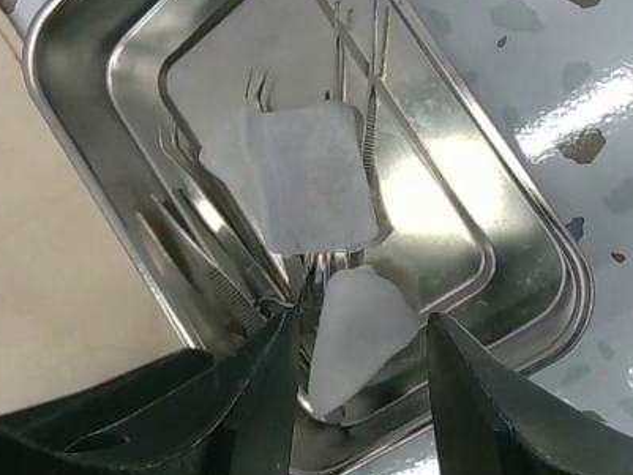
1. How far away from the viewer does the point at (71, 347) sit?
Close to 13.6in.
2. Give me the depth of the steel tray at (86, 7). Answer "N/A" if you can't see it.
Looks like 11.4in.
